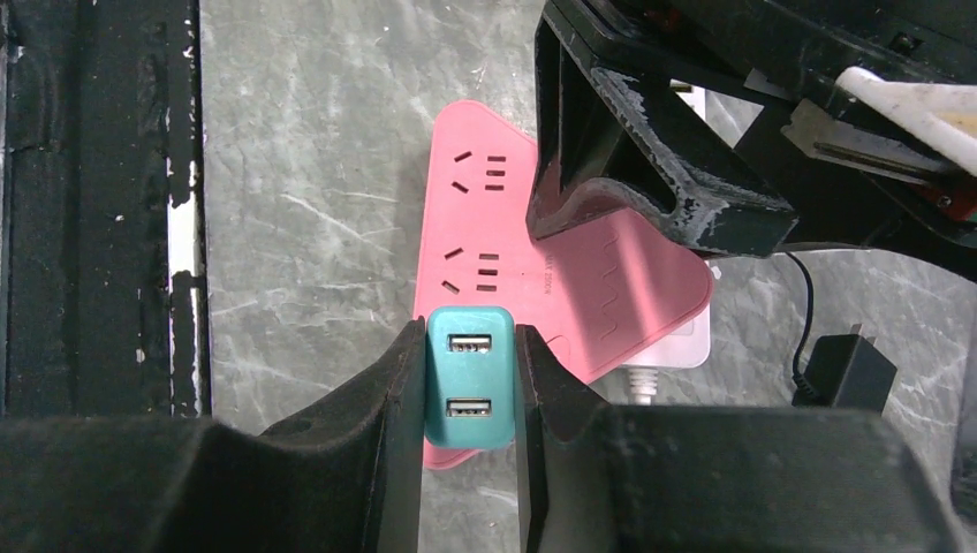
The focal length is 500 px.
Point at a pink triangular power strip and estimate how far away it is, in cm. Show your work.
Position in the image: (601, 282)
Endpoints: (426, 194), (644, 347)
Apparent size = sqrt((644 - 426)**2 + (347 - 194)**2) = 266 px
Physical size ~ 10.6 cm
Depth = focal length * physical size / apparent size = 500 * 10.6 / 266 = 19.9 cm
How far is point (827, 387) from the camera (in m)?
0.272
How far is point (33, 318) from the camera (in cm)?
17.8
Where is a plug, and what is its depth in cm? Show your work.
Position in the image: (469, 409)
Endpoints: (469, 447), (472, 306)
Apparent size = sqrt((472 - 469)**2 + (447 - 306)**2) = 141 px
Physical size ~ 3.8 cm
Depth = focal length * physical size / apparent size = 500 * 3.8 / 141 = 13.5 cm
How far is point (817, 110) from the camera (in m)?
0.081
